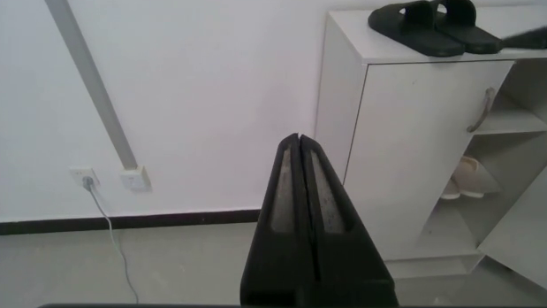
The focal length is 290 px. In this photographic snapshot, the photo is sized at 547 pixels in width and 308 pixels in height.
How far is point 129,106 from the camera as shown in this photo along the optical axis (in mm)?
675

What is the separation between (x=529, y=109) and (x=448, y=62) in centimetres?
37.4

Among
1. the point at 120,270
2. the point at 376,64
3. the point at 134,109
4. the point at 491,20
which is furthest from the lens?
the point at 120,270

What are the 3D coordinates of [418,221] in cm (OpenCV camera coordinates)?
(33.2, 15.6, 65.6)

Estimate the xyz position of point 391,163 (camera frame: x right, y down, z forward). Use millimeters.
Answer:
(213, 17, 518)

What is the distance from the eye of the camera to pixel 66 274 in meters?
0.84

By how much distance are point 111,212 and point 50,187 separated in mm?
176

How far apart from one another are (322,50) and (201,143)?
1.251 ft

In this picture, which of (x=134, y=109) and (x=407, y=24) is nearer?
(x=407, y=24)

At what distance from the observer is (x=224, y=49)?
61.3cm

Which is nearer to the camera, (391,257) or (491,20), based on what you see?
(491,20)

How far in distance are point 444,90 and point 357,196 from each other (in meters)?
0.25

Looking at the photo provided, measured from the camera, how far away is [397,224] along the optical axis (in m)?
0.66

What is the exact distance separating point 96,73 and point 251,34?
1.127 ft

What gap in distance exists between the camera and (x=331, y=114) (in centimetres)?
57.5

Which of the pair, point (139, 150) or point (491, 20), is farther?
point (139, 150)

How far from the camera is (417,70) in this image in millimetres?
404

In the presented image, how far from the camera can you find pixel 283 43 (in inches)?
24.32

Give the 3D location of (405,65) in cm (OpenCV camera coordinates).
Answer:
(18.2, -12.2, 39.7)

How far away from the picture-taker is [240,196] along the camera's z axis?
0.89 meters

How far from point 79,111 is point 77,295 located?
1.712 ft

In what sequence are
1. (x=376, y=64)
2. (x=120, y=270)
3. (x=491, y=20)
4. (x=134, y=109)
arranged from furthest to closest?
(x=120, y=270), (x=134, y=109), (x=491, y=20), (x=376, y=64)

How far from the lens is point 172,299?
0.78m
